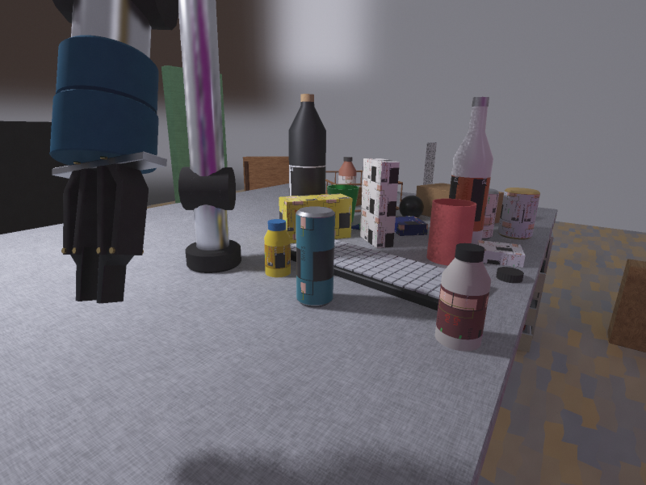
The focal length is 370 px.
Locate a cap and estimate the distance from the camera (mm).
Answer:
[509, 275], 609 mm

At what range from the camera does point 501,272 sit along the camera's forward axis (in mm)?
618

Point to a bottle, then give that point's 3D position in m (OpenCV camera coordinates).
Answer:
[307, 150], at (-0.035, -0.206, 0.832)

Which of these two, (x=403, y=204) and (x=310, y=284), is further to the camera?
(x=403, y=204)

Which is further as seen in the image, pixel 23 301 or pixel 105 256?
pixel 23 301

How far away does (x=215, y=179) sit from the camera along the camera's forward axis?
60.1cm

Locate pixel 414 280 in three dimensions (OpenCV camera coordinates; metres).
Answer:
(0.141, 0.059, 0.571)

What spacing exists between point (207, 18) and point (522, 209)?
728 millimetres

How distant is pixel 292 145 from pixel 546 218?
29.93 inches

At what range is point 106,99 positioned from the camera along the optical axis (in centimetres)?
26.8

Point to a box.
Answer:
(410, 226)

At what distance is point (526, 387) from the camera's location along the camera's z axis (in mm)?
1583

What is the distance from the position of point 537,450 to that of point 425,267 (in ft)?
3.561

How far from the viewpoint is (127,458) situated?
280 millimetres

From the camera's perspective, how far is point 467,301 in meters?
0.404

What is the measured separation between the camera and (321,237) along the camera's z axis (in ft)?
1.596

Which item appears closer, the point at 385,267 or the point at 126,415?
the point at 126,415

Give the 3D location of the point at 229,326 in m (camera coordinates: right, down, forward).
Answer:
(-0.118, 0.105, 0.467)

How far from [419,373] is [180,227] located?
0.716 m

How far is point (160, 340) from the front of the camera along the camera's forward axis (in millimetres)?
433
